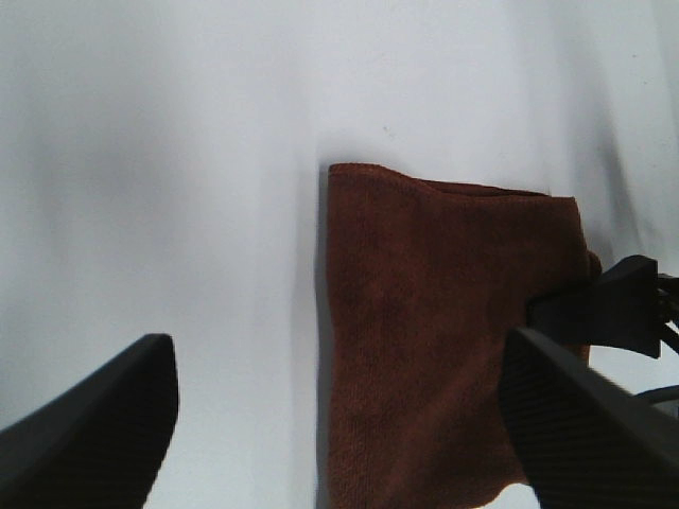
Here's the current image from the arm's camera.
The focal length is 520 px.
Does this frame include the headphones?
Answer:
Nope
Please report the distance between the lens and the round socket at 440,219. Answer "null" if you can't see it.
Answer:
null
